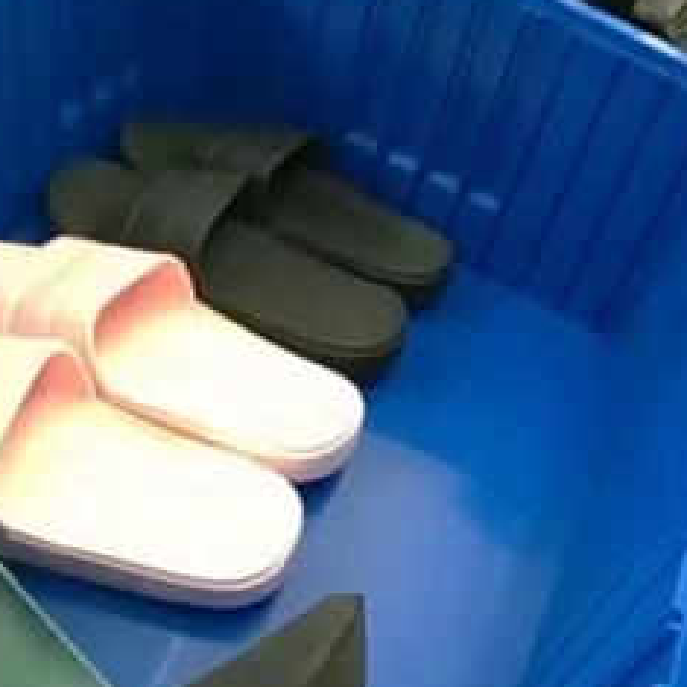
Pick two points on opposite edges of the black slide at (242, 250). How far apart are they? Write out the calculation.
Actual size ≈ 22.5 cm
Endpoints: (74, 163), (403, 335)
Size in pixels = √((403 - 74)² + (335 - 163)²) = 371 px
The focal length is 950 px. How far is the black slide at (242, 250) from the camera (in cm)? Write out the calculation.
Depth = focal length × actual size / size in pixels = 950 × 22.5 / 371 = 57.6 cm
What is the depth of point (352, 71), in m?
0.625
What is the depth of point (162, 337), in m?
0.479
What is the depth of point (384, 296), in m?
0.571
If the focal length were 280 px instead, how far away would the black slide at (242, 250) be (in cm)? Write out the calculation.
Depth = focal length × actual size / size in pixels = 280 × 22.5 / 371 = 17.0 cm
